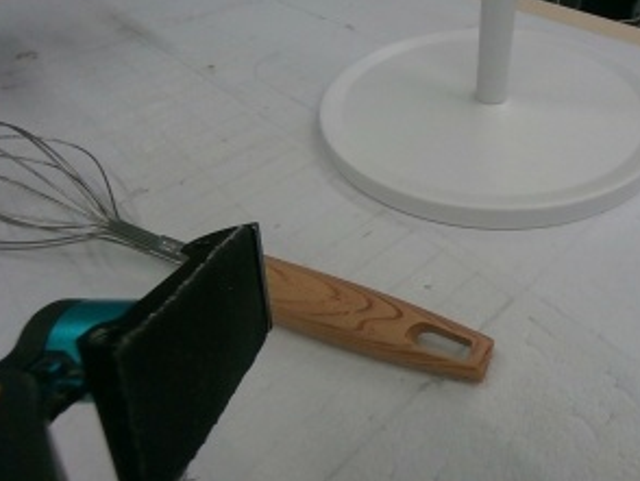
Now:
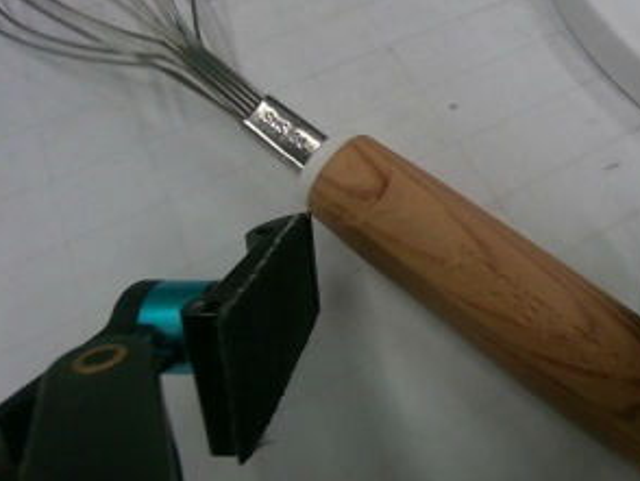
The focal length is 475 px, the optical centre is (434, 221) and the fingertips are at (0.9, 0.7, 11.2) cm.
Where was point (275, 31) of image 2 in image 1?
[166, 210]
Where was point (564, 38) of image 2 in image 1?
[338, 179]
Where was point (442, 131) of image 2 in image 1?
[271, 238]
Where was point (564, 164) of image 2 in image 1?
[342, 238]
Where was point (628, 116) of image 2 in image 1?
[374, 209]
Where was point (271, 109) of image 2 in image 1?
[166, 247]
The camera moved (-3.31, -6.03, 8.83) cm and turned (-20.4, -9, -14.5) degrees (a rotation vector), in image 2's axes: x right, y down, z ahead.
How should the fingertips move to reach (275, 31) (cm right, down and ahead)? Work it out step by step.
Match in image 1: (166, 210)
Lens distortion: small
Corrected for the turn = (166, 210) rotated by (20.4, 9, 14.5) degrees = (269, -21)
Parallax in y = -21 − 31 = -52 px
Pixels from centre = -21 − 221 = -242 px
Depth = (focal length × move down − pixels from centre × move ahead) / parallax = (475 × (-6.03) − (-242) × 8.83) / (-52) = (-2864.25 − (-2136.86)) / (-52) = -727.39 / (-52) = 14.0 cm
Right of the camera = (x − centre x) × depth / focal length = (275 − 434) × 14.0 / 475 = -4.7 cm
Down from the camera = (y − centre y) × depth / focal length = (31 − 221) × 14.0 / 475 = -5.6 cm
Offset = (right, down, depth) − fingertips = (-4.7, -5.6, 14.0) − (0.9, 0.7, 11.2) = (-5.6, -6.3, 2.8) cm
Would closing now pinch that exact spot? no
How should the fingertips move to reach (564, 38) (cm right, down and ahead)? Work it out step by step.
Match in image 1: (338, 179)
Lens distortion: small
Corrected for the turn = (338, 179) rotated by (20.4, 9, 14.5) degrees = (445, -17)
Parallax in x = 445 − 564 = -119 px
Pixels from centre = 445 − 434 = 11 px
Depth = (focal length × move right − pixels from centre × move ahead) / parallax = (475 × (-3.31) − 11 × 8.83) / (-119) = (-1572.25 − 97.13) / (-119) = -1669.38 / (-119) = 14.0 cm
Right of the camera = (x − centre x) × depth / focal length = (564 − 434) × 14.0 / 475 = 3.8 cm
Down from the camera = (y − centre y) × depth / focal length = (38 − 221) × 14.0 / 475 = -5.4 cm
Offset = (right, down, depth) − fingertips = (3.8, -5.4, 14.0) − (0.9, 0.7, 11.2) = (2.9, -6.1, 2.8) cm
Would closing now pinch that exact spot? no
